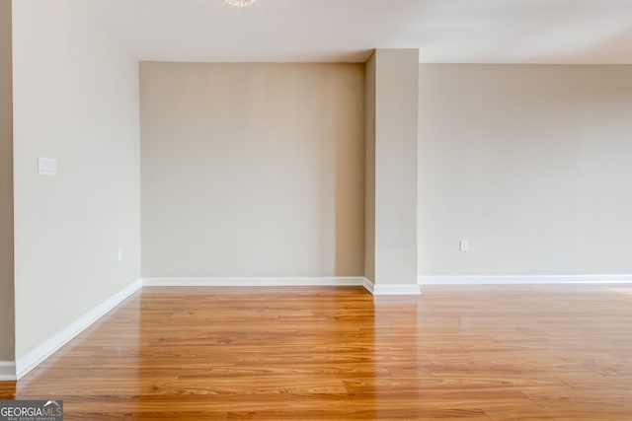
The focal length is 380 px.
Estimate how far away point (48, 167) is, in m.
2.33
